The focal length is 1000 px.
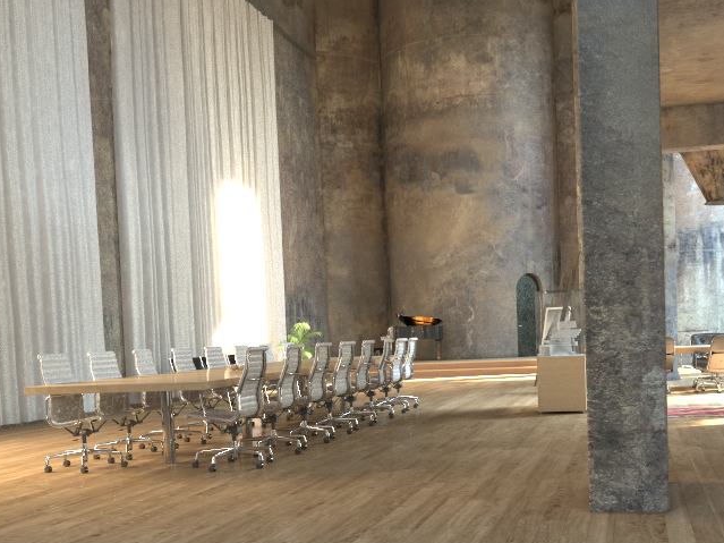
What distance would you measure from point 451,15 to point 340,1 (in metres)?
3.44

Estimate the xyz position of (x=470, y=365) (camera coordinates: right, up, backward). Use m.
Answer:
(2.73, -2.35, -24.80)

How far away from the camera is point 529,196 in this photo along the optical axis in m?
27.5

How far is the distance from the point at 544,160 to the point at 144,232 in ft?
45.0

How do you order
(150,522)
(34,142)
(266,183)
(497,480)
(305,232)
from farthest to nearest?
(305,232)
(266,183)
(34,142)
(497,480)
(150,522)

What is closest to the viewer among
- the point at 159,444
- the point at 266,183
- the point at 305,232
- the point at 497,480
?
the point at 497,480

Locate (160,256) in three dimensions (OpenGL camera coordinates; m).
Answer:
(-3.60, 0.24, -18.16)

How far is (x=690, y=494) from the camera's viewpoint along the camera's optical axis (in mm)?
5997

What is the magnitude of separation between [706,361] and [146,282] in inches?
374

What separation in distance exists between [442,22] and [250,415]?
20900 millimetres

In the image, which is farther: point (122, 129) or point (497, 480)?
point (122, 129)

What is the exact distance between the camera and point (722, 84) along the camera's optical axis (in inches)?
470

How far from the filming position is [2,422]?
13.4 meters

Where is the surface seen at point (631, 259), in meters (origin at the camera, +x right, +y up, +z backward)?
(1.52, 0.07, -5.61)

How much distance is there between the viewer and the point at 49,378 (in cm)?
875

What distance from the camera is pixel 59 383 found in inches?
349

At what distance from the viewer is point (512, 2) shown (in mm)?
27735

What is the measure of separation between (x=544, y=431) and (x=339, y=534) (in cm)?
537

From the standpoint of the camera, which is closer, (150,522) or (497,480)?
(150,522)

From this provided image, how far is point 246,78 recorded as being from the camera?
75.3 ft

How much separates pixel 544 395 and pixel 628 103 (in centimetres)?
716

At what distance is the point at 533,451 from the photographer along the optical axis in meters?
8.54

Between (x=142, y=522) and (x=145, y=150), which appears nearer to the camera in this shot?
(x=142, y=522)
